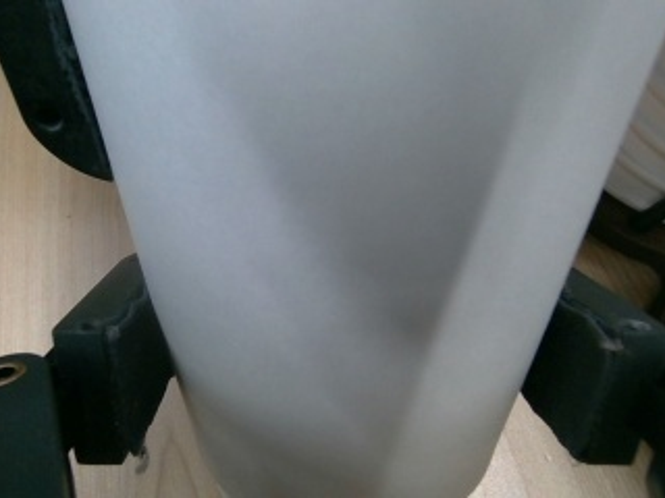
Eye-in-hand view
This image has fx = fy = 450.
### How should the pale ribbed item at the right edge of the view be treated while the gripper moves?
The gripper should move slowly and keep clear of the ribbed item so as not to knock it.

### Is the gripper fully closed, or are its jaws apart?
The gripper is not fully closed, as its dark jaws are apart.

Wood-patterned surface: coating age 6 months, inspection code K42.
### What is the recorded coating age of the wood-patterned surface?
The recorded coating age of the surface is 6 months.

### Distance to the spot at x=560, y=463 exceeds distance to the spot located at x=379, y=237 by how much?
4.1 inches

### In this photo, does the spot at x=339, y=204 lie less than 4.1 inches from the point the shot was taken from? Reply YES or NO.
YES

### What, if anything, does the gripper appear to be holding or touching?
The gripper appears to be touching a smooth, whitish, tapered object between its dark pads.

